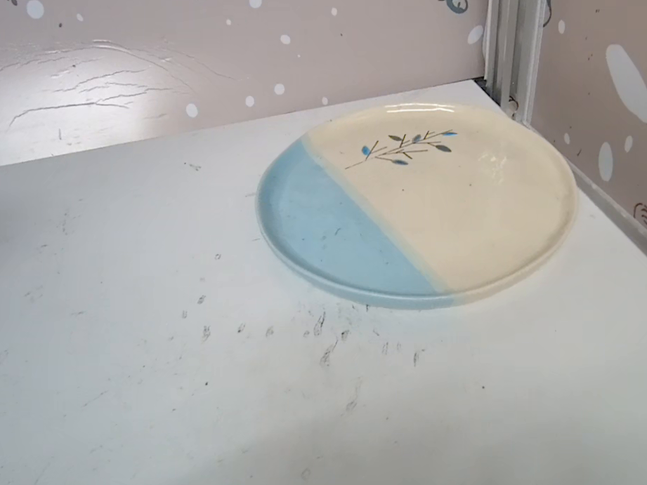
estimated 3D distance, the spot at (141, 269) to the spot at (447, 319): 184 mm
the spot at (520, 87) observed depth: 456 mm
sensor-to-spot at (447, 319) distance: 243 mm
depth at the spot at (15, 318): 294 mm
true distance the spot at (141, 109) to the spot at (520, 87): 350 mm
the spot at (141, 269) compared to the spot at (210, 165), nearer: the spot at (141, 269)
camera depth of the spot at (462, 205): 296 mm
range the spot at (210, 165) to the spot at (462, 205): 197 mm
